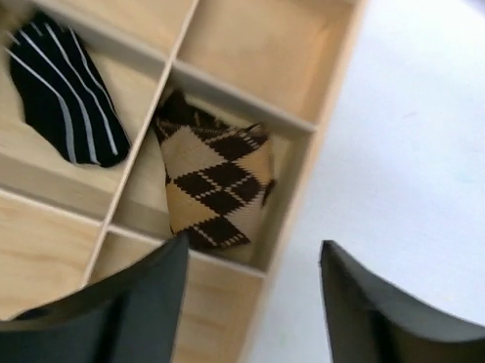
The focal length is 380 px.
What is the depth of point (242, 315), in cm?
27.8
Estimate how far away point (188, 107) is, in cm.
27.9
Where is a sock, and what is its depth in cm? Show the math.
Position in the image: (69, 110)
Endpoints: (27, 21), (93, 163)
Span in pixels = √((93 - 27)² + (163 - 21)²) = 157 px
Actual span ≈ 8.8 cm
Depth = focal length × actual span / span in pixels = 380 × 8.8 / 157 = 21.3 cm
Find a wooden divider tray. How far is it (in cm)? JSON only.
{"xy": [254, 38], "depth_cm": 30.4}
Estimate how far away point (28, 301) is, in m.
0.249
